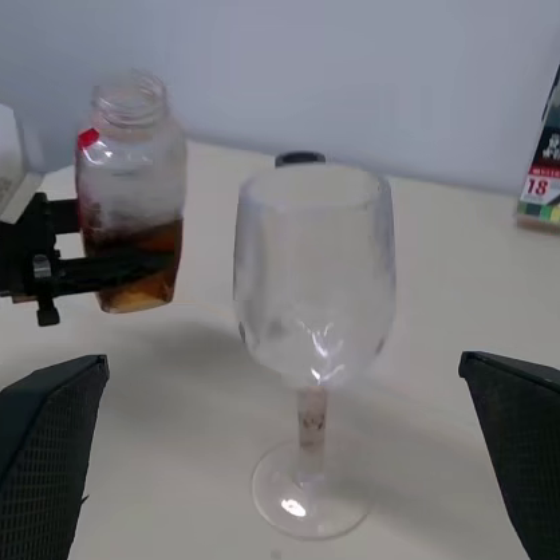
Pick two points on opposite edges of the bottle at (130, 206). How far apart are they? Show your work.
True span ≈ 13.6 cm
Endpoints: (130, 73), (130, 312)
Span in pixels = 312 - 73 = 239 px
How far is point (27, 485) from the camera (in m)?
0.07
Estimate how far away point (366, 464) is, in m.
0.30
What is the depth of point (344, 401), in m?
0.34
